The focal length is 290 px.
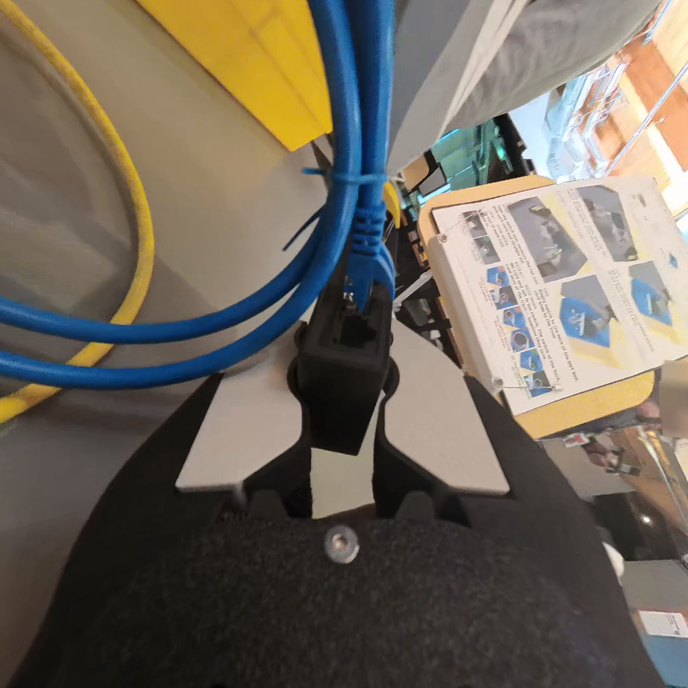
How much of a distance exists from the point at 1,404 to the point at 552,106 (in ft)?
19.235

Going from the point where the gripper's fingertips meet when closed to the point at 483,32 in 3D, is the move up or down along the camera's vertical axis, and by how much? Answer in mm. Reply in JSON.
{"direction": "up", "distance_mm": 61}

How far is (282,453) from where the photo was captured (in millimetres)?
68

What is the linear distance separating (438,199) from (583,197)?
22.0 cm

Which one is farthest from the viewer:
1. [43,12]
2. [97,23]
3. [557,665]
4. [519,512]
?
[97,23]

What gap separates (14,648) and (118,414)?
60mm

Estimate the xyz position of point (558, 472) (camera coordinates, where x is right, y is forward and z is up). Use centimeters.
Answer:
(4.8, 6.5, -2.9)

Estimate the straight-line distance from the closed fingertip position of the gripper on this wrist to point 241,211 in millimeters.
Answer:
147

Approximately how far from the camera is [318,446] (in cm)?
10.2

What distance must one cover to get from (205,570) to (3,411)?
0.258 ft

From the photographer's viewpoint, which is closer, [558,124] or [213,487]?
[213,487]

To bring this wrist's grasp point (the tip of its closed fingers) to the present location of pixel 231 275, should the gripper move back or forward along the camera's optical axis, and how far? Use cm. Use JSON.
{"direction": "forward", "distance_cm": 4.5}

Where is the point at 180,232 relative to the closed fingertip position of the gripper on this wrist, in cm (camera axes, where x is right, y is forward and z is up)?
(-9.1, 2.0, 5.3)

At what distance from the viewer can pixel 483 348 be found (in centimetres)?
34.0

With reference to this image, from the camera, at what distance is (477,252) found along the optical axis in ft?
1.258

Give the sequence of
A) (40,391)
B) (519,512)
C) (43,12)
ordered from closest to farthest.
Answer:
(519,512)
(40,391)
(43,12)

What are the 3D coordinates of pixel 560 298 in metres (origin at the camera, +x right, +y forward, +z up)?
(0.285, 0.380, 0.060)

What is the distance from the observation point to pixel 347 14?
0.051 metres

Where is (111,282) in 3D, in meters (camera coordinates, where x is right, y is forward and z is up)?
(-0.096, 0.120, 0.025)

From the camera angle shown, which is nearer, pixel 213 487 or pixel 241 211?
pixel 213 487

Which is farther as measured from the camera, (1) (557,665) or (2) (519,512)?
(2) (519,512)

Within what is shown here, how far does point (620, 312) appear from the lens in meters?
0.386

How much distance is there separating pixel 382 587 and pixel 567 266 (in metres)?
0.478

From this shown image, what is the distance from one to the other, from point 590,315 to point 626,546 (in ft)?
23.450

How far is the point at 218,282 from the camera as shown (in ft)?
0.576

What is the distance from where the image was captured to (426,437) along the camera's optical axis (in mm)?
72

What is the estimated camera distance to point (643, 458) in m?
4.932
